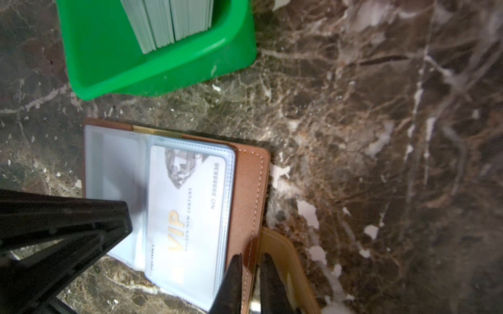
Q1. If the green tray near (109, 66) must end up exactly halfway across the photo, which way does it travel, left or right? Format: JSON
A1. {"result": "right"}

Q2. A puck slides from the green tray near (109, 66) horizontally toward the right border of the image. Will it go over the image's central vertical line? Format: JSON
A2. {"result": "yes"}

